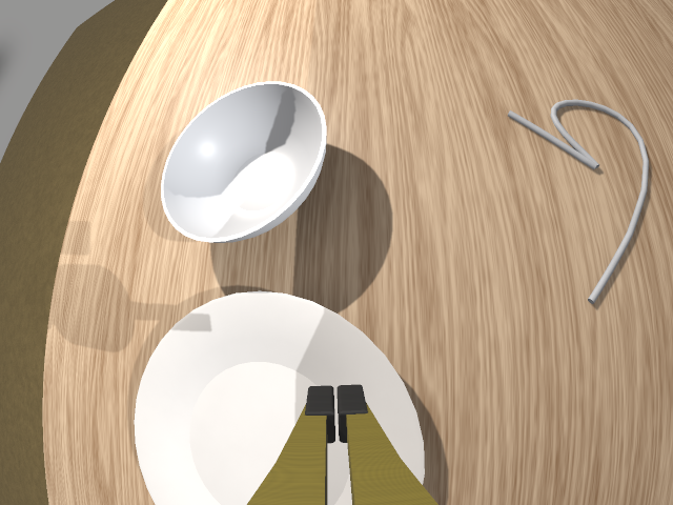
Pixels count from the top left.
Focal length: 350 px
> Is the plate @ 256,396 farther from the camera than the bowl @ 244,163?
Nope.
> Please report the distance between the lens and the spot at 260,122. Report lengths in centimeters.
Roughly 28.0 cm.
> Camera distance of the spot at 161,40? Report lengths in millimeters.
Roughly 441 mm.
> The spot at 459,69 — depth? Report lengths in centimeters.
Roughly 26.7 cm.
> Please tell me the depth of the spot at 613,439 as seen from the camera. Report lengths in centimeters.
Roughly 15.0 cm.
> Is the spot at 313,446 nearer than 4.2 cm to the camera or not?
Nope.
